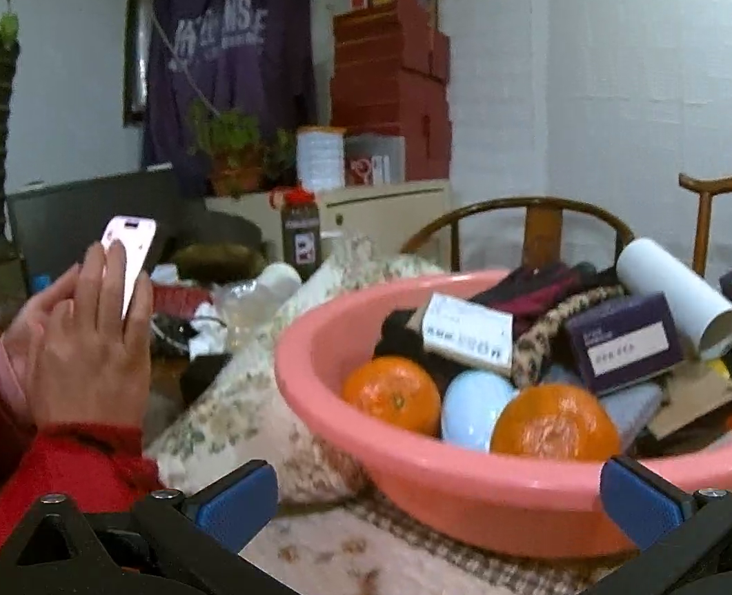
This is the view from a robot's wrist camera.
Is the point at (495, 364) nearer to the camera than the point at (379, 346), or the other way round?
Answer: The point at (495, 364), it seems.
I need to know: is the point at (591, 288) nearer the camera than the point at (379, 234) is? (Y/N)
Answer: Y
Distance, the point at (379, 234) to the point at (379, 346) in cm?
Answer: About 102.2 cm.
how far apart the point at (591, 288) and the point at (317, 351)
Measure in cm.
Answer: About 19.3 cm.
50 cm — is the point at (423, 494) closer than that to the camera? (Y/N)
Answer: Y
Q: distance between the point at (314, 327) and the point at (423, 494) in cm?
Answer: Estimated: 15.2 cm.
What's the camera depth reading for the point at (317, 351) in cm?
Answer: It's 32.8 cm away.
